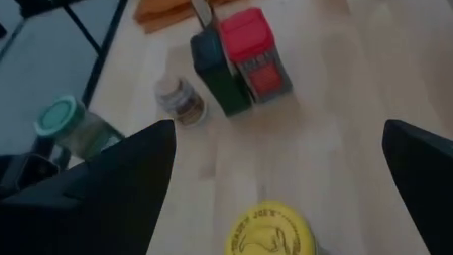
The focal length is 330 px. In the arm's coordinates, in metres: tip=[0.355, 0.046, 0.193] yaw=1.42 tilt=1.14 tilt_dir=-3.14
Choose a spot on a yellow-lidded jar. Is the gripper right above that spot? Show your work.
Yellow-lidded jar: pixel (271, 229)
Spot straight below the gripper: below the picture
Offset right in the picture ≈ -0.027 m
Offset up in the picture ≈ 0.000 m
Picture right, in the arm's axes = (cos(yaw), sin(yaw)) = (cos(1.42), sin(1.42)) = (0.150, 0.989)
Picture up, in the arm's axes = (-sin(yaw), cos(yaw)) = (-0.989, 0.150)
Move = offset right * picture right + offset up * picture up = -0.027 * (0.150, 0.989) + 0.000 * (-0.989, 0.150) = (-0.004, -0.027) m
New position = tip + move = (0.355, 0.046) + (-0.004, -0.027) = (0.351, 0.019) m
Distance to move = sqrt((-0.004)^2 + (-0.027)^2) = 0.027 m
Lined up (within 0.02 m)? 0.027 >= 0.02, so no
